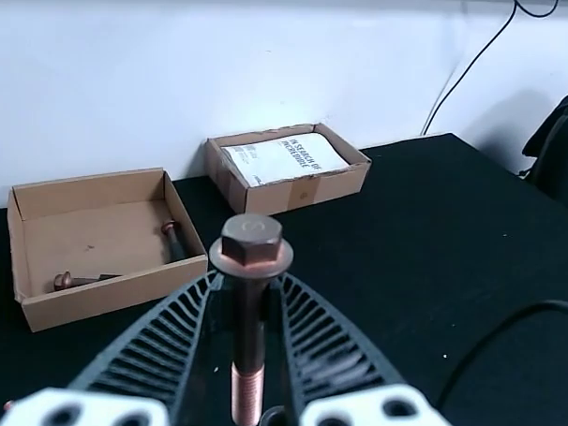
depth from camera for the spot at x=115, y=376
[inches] 3 in
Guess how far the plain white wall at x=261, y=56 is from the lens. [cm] 57 cm
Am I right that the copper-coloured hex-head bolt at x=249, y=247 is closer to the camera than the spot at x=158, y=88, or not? Yes
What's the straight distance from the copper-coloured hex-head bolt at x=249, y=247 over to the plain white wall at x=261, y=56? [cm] 50 cm
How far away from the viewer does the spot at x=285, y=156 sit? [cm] 62 cm
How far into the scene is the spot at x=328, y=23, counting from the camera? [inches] 23 in
